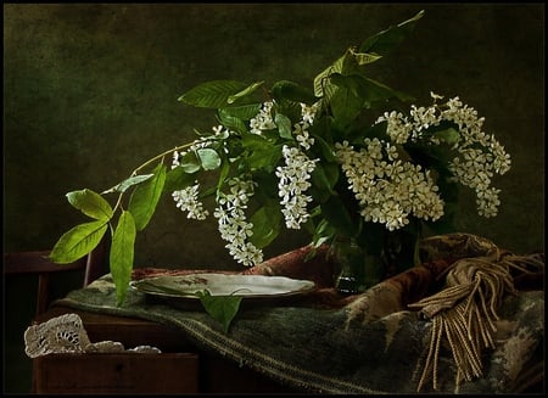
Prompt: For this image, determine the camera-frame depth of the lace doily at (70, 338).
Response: 156.9 cm

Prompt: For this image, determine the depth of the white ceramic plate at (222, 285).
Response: 177.8 cm

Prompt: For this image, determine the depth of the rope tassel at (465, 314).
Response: 157.8 cm

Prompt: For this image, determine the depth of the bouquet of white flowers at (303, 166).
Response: 164.6 cm

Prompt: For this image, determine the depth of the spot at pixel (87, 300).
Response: 172.6 cm

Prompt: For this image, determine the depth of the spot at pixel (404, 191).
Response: 168.4 cm

